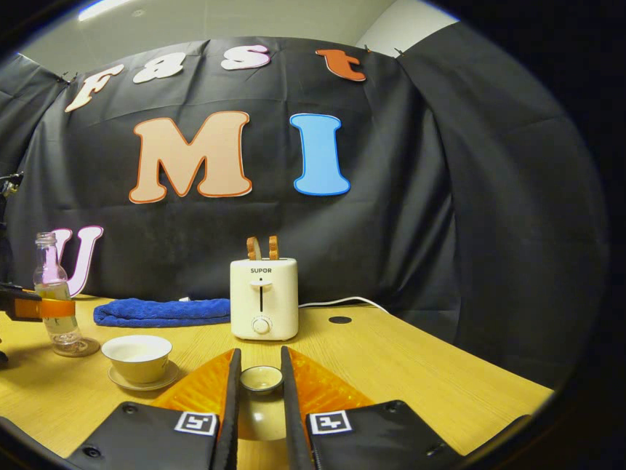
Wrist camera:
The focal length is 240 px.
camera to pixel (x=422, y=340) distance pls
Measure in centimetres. Roughly 35.6 cm from the viewpoint.
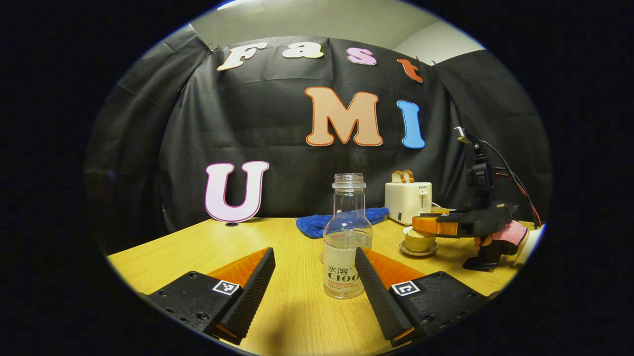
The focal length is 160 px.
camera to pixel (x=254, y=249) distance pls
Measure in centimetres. Roughly 31.1 cm from the viewpoint.
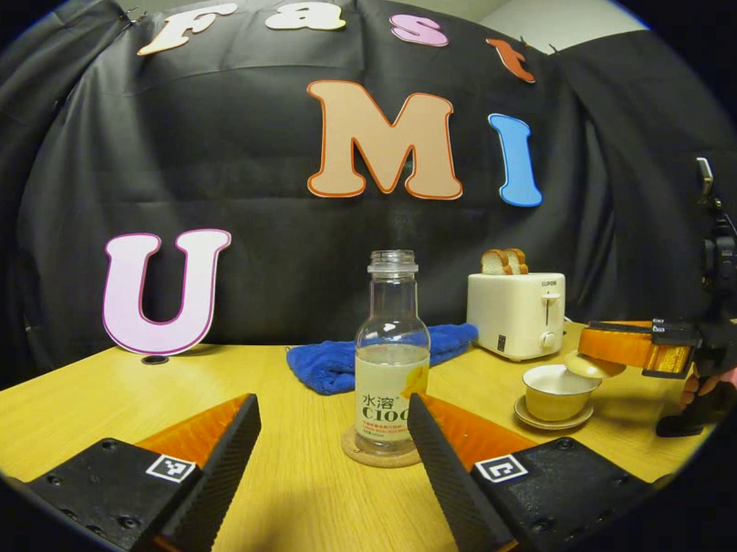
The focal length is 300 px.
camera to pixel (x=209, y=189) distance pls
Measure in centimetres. Roughly 48.8 cm from the viewpoint.
